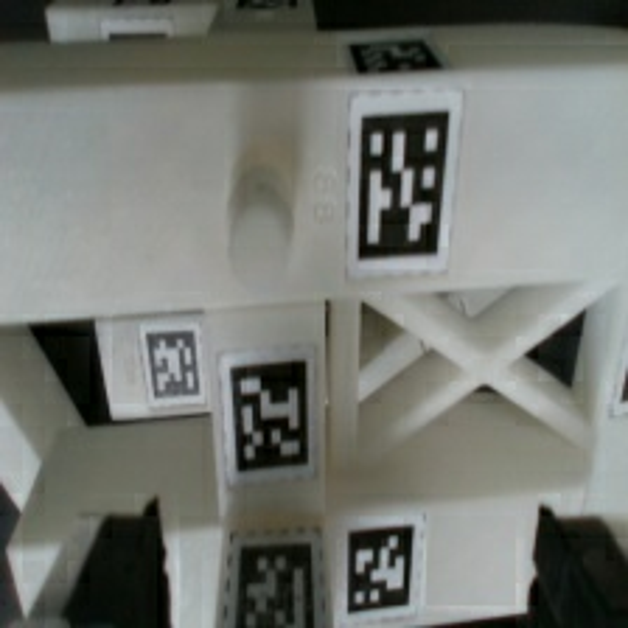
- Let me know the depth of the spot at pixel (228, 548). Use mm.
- Approximately 124 mm.
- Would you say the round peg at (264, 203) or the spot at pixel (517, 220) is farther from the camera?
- The spot at pixel (517, 220).
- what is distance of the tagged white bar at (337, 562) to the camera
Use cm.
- Approximately 13.5 cm.
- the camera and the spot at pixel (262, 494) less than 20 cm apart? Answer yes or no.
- Yes.
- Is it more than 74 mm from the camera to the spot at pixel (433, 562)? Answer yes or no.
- Yes.
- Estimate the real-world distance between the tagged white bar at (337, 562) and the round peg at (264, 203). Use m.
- Approximately 0.074 m.
